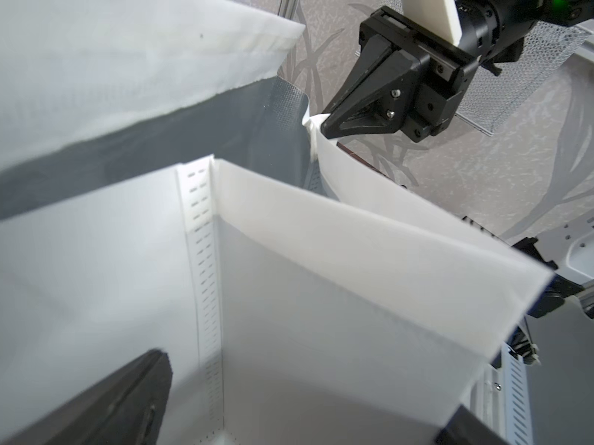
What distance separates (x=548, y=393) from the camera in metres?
0.45

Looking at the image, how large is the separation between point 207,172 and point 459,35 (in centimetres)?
21.3

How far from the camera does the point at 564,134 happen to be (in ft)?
1.91

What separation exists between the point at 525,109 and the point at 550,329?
437 millimetres

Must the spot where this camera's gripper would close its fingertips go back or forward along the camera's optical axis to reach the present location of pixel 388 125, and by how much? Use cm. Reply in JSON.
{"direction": "forward", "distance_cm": 14.3}

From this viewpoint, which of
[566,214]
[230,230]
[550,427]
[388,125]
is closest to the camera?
[230,230]

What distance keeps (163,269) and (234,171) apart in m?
0.04

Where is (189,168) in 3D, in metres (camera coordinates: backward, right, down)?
(-0.077, -0.035, -0.016)

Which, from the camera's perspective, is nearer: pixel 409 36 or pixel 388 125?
pixel 409 36

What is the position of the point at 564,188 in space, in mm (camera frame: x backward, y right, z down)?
(-622, 600, -72)

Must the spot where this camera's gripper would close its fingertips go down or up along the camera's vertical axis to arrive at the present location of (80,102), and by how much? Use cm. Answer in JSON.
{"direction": "up", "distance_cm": 7.7}

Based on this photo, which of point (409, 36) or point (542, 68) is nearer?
point (409, 36)

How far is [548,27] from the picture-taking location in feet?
1.66

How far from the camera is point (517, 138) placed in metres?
0.62

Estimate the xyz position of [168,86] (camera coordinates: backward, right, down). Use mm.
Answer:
(-73, -39, -39)

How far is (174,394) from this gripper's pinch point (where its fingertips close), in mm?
57

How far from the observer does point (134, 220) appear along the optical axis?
72 millimetres

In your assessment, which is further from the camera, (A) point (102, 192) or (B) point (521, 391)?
(B) point (521, 391)

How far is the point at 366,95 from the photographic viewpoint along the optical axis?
0.674 ft

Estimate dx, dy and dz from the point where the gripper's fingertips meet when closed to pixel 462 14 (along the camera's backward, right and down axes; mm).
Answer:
(-114, 138, -204)

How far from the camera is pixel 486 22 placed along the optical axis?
21.1 centimetres

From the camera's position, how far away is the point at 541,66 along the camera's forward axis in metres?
0.52

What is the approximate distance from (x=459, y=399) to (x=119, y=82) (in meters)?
0.11

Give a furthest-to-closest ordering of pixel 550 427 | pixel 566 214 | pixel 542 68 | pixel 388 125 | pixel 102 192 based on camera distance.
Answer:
pixel 566 214 > pixel 542 68 > pixel 550 427 > pixel 388 125 > pixel 102 192

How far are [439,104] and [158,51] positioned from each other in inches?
8.38

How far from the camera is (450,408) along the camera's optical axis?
0.07 metres

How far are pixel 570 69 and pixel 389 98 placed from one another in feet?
1.94
